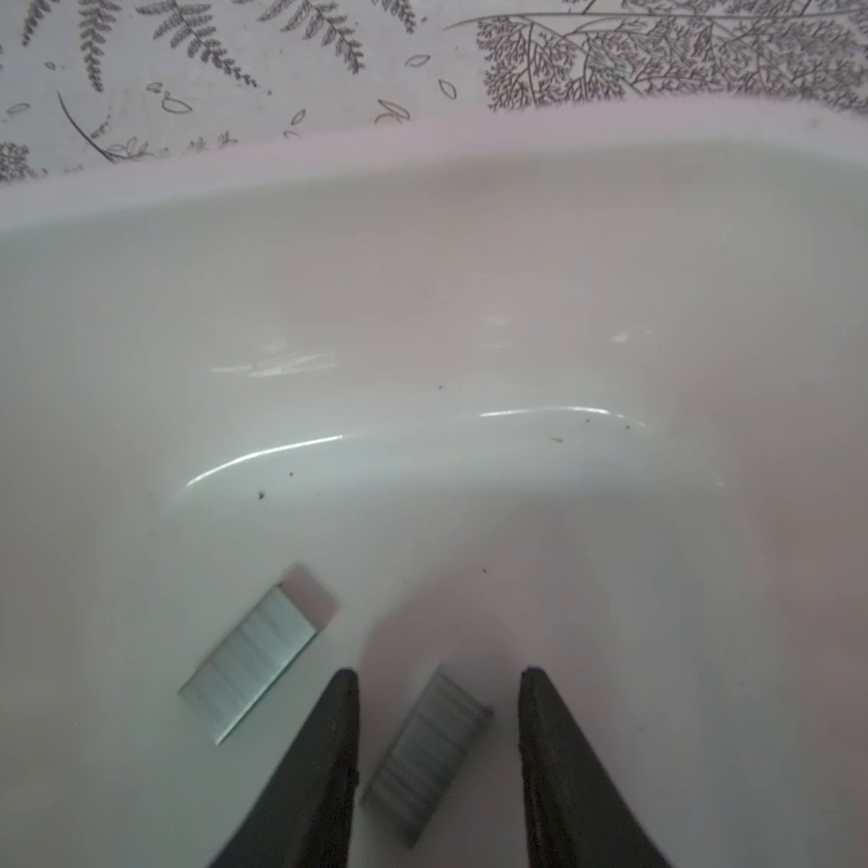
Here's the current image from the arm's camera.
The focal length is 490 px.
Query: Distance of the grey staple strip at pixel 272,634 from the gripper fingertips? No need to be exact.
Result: 34 mm
